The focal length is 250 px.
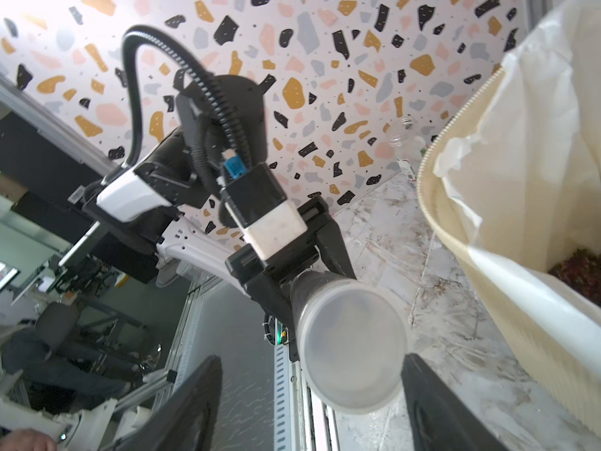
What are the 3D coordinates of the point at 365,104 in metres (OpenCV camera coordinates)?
(0.172, -0.293, 0.647)

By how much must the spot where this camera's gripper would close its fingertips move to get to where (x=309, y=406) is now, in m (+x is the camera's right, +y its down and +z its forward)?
(0.013, 0.250, 0.357)

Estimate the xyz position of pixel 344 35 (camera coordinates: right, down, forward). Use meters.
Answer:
(0.102, -0.401, 0.566)

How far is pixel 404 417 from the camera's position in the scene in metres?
0.35

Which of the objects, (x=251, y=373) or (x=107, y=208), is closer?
(x=107, y=208)

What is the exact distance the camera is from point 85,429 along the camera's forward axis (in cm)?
76.4

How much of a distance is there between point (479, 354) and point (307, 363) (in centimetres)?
35.3

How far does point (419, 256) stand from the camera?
1.589 ft

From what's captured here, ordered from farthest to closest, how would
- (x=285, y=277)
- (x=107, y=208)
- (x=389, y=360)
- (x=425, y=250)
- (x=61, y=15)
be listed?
(x=61, y=15), (x=425, y=250), (x=107, y=208), (x=285, y=277), (x=389, y=360)

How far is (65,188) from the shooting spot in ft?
2.50

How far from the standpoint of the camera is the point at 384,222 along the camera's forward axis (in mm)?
595

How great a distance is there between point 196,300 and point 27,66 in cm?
73.1

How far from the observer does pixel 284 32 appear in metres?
0.56

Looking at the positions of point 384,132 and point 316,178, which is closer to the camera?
point 384,132

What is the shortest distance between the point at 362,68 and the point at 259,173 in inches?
23.47

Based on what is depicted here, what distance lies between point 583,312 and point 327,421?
17.12 inches

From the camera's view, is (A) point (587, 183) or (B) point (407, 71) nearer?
(A) point (587, 183)

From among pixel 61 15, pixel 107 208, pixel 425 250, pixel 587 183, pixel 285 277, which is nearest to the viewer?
pixel 285 277

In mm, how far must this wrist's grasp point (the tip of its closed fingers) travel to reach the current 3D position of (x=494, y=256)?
99

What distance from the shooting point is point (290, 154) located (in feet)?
2.34

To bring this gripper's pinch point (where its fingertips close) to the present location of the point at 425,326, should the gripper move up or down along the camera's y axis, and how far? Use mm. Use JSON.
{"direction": "down", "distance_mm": 104}

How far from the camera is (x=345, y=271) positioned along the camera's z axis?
20.4 cm

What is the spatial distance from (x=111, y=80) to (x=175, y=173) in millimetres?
482

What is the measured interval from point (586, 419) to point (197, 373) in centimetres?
35.9

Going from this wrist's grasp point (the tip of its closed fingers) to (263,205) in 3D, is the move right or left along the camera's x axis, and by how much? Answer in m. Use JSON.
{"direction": "left", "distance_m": 0.025}

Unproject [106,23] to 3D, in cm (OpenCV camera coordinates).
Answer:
(-39.6, -38.8, 53.7)

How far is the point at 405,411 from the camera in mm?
357
